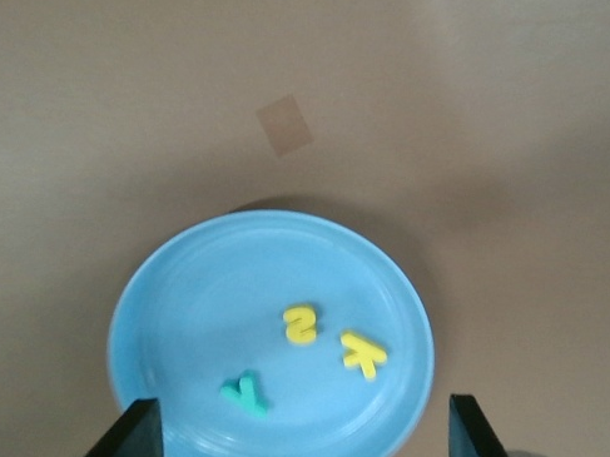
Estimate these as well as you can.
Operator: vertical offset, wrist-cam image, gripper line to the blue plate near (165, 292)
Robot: That's 0.8 centimeters up, gripper frame.
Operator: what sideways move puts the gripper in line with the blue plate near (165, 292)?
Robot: 9.5 centimeters left.
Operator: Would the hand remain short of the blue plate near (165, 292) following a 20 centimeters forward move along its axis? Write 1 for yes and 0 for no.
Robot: 0
